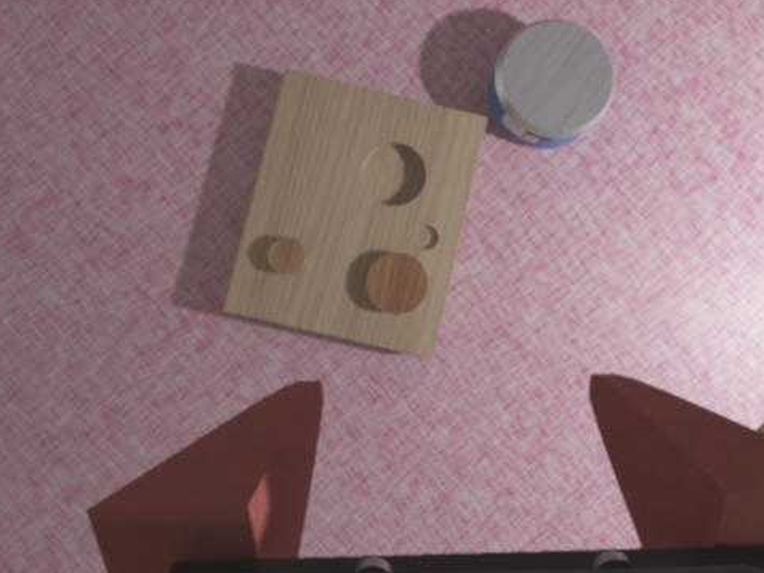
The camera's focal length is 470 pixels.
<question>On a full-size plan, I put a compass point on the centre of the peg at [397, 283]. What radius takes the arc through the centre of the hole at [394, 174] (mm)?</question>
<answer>approximately 76 millimeters</answer>
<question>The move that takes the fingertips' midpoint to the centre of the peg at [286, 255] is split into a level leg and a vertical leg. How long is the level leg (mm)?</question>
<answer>approximately 101 millimeters</answer>
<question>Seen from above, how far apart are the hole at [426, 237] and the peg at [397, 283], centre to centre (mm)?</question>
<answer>approximately 37 millimeters</answer>
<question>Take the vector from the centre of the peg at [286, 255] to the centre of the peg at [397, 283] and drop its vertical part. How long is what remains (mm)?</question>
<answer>approximately 76 millimeters</answer>
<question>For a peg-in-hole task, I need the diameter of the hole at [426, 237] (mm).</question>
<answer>approximately 17 millimeters</answer>
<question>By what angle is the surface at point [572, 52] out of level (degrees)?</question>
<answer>approximately 0 deg</answer>
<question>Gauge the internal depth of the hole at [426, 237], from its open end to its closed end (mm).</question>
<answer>approximately 3 millimeters</answer>
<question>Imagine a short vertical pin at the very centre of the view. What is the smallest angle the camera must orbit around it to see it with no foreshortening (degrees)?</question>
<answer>approximately 87 deg</answer>
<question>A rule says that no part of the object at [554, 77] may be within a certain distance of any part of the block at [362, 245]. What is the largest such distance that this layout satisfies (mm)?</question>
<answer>approximately 9 millimeters</answer>
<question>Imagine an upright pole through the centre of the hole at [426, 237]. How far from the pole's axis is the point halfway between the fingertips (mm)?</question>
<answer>approximately 57 millimeters</answer>
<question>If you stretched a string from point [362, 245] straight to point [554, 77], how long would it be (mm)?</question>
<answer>approximately 175 millimeters</answer>
